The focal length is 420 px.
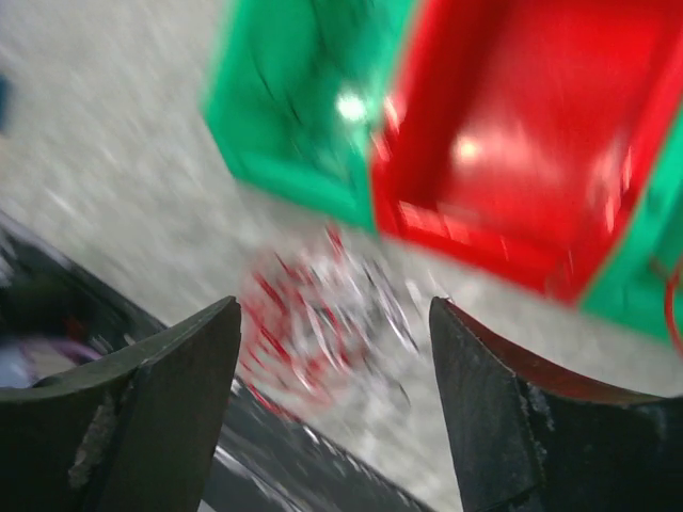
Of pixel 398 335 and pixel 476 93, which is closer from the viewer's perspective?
pixel 476 93

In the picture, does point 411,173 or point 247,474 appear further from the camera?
point 247,474

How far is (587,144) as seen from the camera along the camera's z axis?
0.24 meters

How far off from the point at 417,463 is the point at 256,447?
0.454 ft

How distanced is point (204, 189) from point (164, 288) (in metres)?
0.10

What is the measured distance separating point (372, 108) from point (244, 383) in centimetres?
25.1

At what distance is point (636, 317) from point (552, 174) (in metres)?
0.10

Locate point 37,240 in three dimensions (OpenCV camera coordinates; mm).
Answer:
(-354, -15, 471)

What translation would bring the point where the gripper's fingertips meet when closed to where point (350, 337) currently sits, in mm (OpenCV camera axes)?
(6, 44, 163)

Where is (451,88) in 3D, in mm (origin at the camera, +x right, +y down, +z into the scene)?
(63, -102, 256)

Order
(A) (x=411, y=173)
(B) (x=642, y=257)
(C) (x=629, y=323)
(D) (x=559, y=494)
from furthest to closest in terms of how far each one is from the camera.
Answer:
1. (A) (x=411, y=173)
2. (C) (x=629, y=323)
3. (B) (x=642, y=257)
4. (D) (x=559, y=494)

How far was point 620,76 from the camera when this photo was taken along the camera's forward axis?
0.24 metres

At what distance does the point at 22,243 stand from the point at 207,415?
50.3 cm

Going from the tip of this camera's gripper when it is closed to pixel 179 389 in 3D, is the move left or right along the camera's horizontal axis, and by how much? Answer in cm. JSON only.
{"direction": "left", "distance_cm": 3.3}

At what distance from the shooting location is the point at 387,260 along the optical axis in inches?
11.77

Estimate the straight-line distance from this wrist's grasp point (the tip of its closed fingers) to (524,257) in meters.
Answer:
0.12

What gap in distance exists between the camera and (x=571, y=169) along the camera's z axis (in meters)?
0.25

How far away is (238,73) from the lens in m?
0.27

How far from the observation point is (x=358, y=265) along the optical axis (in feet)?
1.01

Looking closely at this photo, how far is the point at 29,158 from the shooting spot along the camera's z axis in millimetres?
478

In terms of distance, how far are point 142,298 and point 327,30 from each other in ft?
0.96

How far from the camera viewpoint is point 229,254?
35.8 cm

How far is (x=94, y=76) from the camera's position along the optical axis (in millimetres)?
429

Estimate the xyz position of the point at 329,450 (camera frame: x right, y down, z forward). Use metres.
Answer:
(-0.016, 0.151, 0.321)

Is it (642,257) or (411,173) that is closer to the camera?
(642,257)

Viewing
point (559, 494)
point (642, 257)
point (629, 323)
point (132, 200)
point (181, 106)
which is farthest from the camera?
point (132, 200)

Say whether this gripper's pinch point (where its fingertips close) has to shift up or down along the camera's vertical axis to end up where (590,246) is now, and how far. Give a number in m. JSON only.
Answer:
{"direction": "up", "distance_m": 0.022}
